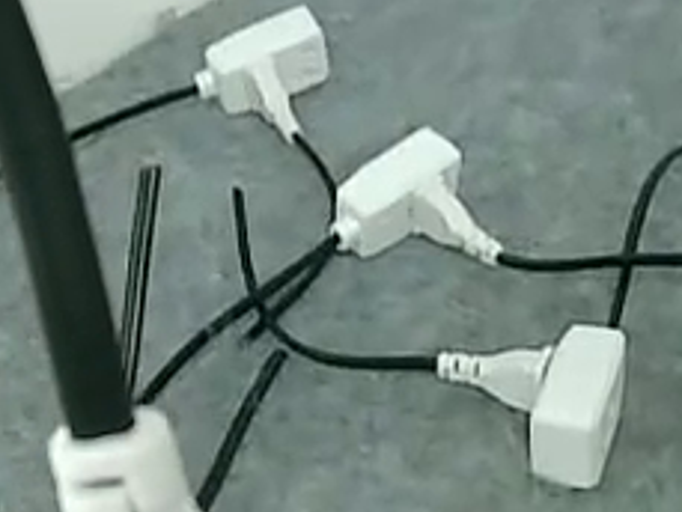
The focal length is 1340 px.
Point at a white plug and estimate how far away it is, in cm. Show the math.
Position in the image: (403, 192)
Edges: (415, 233), (420, 129)
Size in pixels = sqrt((420 - 415)**2 + (233 - 129)**2) = 104 px
Real size ~ 4.0 cm
Distance = focal length * real size / size in pixels = 1340 * 4.0 / 104 = 51.5 cm
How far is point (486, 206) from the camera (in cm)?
52.6
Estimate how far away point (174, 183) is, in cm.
56.4
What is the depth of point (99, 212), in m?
0.558
